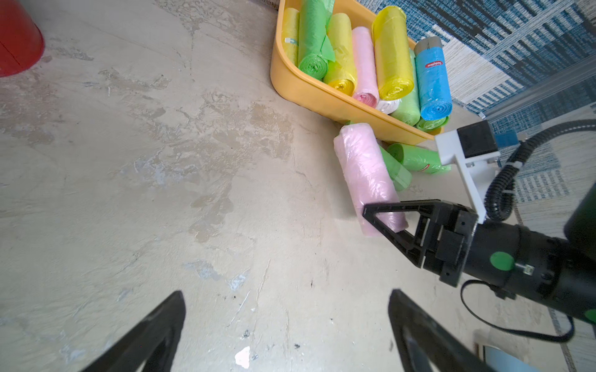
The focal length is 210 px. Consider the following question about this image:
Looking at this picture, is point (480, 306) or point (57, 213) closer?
point (57, 213)

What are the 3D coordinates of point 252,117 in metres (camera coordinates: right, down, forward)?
(-0.053, -0.088, 0.309)

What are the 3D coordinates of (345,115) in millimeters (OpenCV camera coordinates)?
(94, -99, 339)

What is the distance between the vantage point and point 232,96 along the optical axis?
1.001ft

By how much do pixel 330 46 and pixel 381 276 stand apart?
330 mm

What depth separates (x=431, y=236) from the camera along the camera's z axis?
20.5 cm

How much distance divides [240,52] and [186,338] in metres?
0.367

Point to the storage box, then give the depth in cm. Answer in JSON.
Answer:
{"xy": [310, 93], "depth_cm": 30.5}

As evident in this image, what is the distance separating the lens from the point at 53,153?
0.664 ft

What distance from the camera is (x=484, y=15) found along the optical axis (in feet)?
1.447

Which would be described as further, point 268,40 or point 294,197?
point 268,40

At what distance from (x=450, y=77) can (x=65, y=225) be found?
2.697ft

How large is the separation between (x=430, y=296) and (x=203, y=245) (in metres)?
0.368

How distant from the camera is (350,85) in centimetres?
29.6

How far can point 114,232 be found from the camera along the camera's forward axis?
204mm

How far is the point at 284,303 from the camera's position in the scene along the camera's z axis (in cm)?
24.9

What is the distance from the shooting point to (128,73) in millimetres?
253

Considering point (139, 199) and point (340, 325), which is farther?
point (340, 325)
